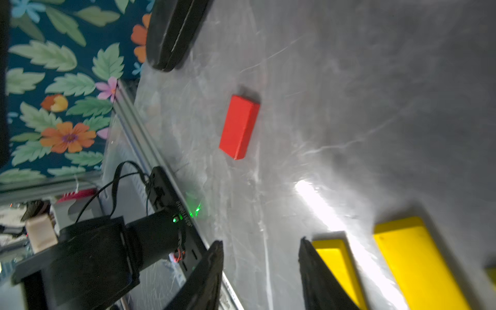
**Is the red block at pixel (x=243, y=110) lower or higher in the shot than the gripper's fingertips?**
Higher

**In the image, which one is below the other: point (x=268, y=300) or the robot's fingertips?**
Point (x=268, y=300)

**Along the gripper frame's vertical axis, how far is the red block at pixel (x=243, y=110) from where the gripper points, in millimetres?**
Up: 45 millimetres

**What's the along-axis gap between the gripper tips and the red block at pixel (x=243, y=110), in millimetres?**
109 millimetres

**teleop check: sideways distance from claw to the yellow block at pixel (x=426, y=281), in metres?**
Right: 0.109 metres

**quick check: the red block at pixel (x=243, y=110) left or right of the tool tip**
Left

